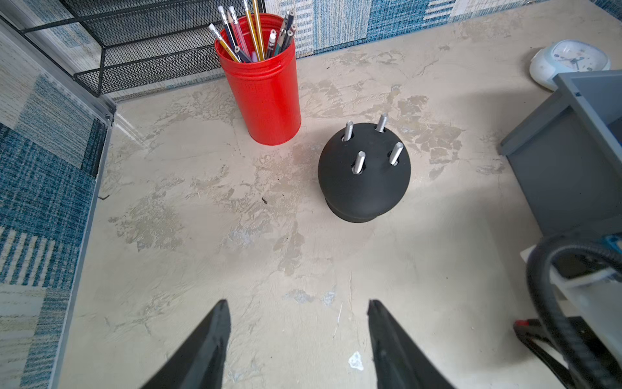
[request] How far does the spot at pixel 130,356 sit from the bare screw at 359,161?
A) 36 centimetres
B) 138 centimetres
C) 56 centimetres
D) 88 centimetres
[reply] A
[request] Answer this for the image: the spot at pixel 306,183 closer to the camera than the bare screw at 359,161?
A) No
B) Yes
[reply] A
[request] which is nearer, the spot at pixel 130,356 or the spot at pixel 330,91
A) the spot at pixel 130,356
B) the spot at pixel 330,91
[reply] A
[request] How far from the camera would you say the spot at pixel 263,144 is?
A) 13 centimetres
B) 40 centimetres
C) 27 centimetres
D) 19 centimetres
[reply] B
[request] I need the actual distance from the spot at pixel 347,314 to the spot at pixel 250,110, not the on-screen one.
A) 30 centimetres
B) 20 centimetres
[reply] A
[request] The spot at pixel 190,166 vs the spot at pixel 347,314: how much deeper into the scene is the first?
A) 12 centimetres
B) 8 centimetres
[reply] A
